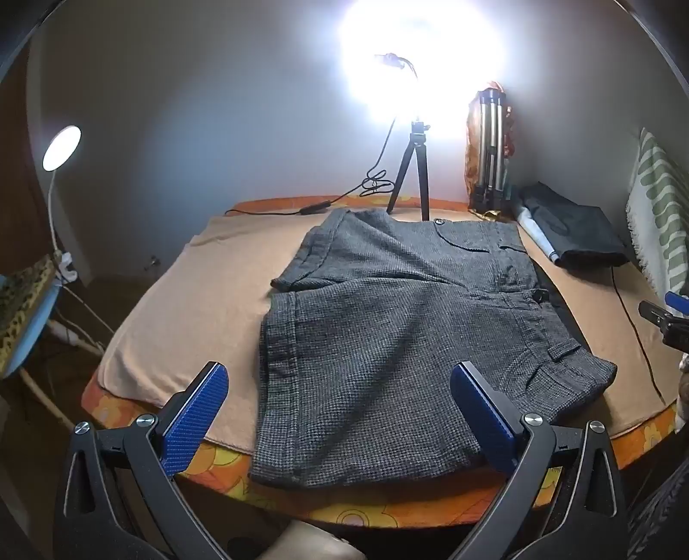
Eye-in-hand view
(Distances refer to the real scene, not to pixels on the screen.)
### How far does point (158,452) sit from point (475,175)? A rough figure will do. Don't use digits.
Six hundred thirty-four millimetres.

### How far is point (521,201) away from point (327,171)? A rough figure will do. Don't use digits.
Four hundred sixty-three millimetres.

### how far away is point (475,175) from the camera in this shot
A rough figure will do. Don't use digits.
Four hundred ninety-two millimetres.

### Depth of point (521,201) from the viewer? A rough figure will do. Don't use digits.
Four hundred ninety-four millimetres.

